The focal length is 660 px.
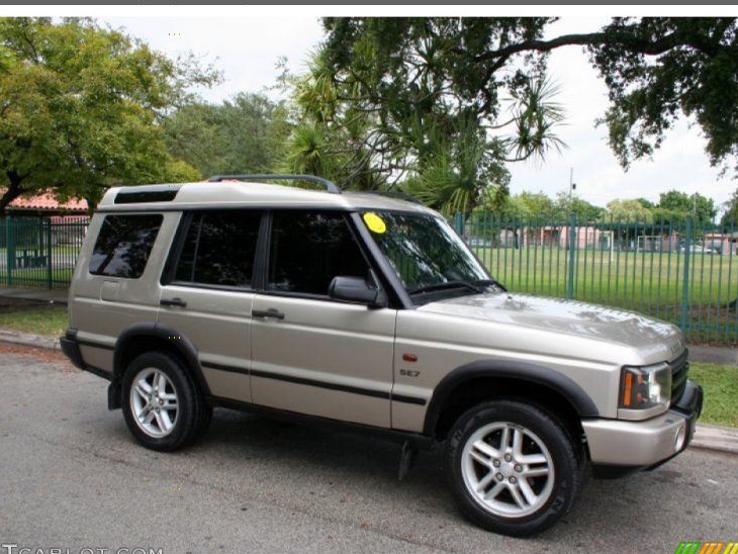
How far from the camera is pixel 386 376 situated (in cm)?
409

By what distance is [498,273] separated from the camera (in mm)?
12213

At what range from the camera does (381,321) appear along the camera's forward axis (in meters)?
4.09

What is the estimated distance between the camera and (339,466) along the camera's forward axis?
4954 mm

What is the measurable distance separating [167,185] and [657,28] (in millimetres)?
10734

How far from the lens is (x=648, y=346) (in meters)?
3.72

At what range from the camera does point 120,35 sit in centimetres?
1443

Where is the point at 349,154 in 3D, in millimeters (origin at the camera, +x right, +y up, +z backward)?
(-350, 2184, -11744)

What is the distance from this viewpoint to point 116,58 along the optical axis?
1324cm

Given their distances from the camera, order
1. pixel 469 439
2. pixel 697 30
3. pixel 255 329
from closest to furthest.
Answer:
pixel 469 439 < pixel 255 329 < pixel 697 30

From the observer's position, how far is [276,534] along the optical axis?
3.80m

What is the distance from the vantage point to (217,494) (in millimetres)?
4390

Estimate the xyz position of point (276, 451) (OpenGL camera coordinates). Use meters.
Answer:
(-0.75, -1.41, -5.31)

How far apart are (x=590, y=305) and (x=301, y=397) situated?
2.21m

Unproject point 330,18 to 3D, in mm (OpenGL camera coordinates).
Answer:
(-707, 4702, -12053)

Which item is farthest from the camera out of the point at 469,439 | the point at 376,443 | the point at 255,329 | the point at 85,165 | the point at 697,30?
the point at 85,165

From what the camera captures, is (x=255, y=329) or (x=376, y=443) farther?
(x=376, y=443)

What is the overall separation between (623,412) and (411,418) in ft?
4.01

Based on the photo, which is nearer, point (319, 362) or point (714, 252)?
point (319, 362)

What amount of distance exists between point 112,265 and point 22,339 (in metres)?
6.25

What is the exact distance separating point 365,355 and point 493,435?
920 millimetres

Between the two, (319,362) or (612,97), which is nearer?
(319,362)

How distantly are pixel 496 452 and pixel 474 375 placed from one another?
482mm
